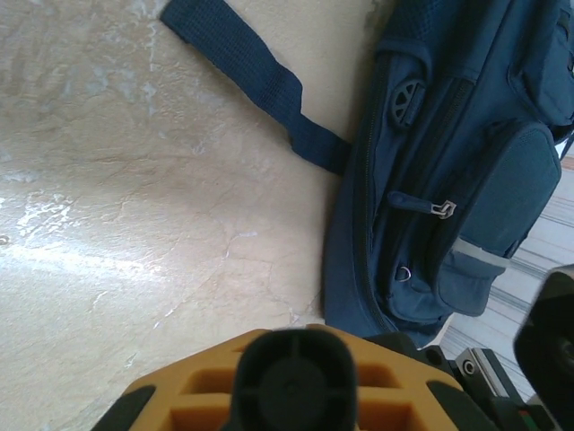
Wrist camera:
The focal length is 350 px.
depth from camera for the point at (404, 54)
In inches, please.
8.1 inches
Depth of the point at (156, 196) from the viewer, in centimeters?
17.2 centimeters
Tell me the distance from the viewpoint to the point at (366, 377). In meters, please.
0.070 meters
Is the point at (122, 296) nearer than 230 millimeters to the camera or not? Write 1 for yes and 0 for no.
1
